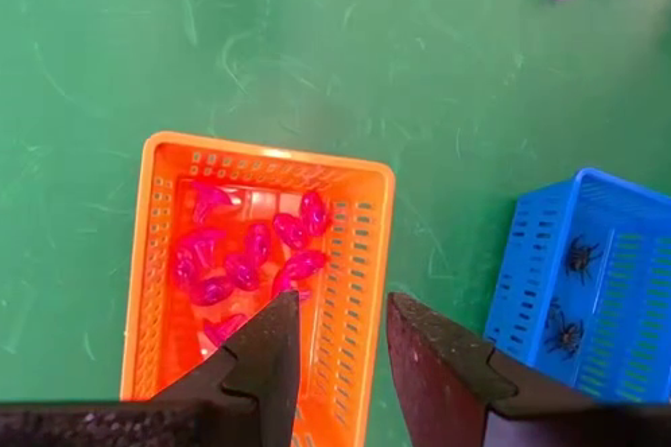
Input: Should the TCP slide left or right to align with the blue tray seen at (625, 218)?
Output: The answer is right.
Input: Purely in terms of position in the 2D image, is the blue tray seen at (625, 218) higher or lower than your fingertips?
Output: The blue tray seen at (625, 218) is higher in the 2D image.
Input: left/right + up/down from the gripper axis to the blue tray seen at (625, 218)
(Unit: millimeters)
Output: Aligning the claw with the blue tray seen at (625, 218) in the gripper's frame takes 205 mm right and 34 mm down.
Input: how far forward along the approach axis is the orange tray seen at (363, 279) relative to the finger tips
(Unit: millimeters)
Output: 100 mm along the approach axis.
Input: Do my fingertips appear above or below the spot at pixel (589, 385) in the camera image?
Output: In the camera image, the fingertips are above the spot at pixel (589, 385).
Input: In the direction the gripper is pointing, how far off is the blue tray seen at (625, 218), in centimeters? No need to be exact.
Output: Around 18 cm forward.
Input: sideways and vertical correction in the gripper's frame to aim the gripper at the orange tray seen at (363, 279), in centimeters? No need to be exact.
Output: Move the gripper 2 cm right and 4 cm down.
